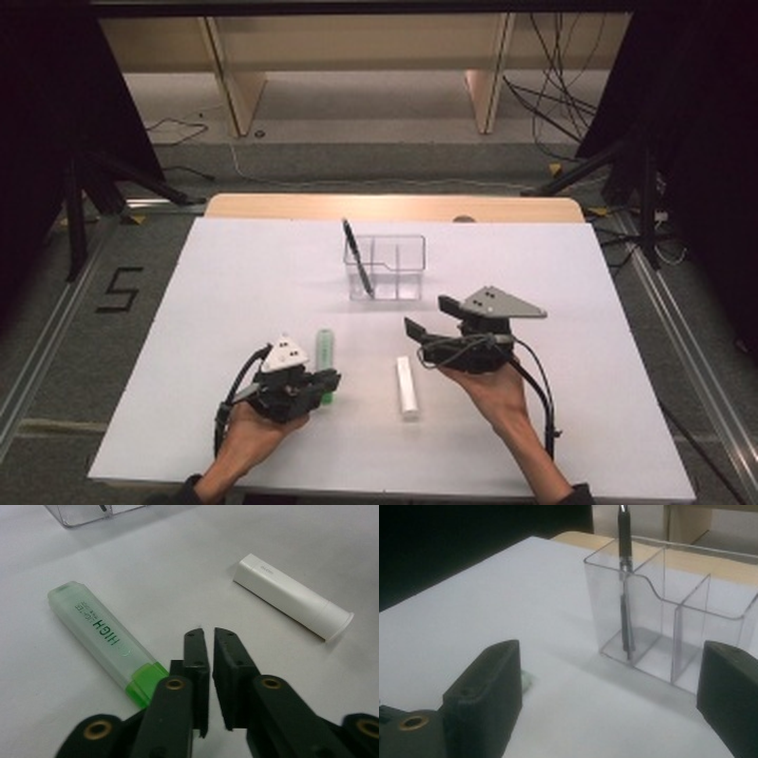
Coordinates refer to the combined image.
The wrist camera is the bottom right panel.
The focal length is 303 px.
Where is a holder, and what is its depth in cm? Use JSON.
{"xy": [676, 612], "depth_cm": 20.9}
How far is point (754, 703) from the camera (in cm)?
7.4
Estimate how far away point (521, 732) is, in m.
0.249
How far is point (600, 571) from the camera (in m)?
0.240
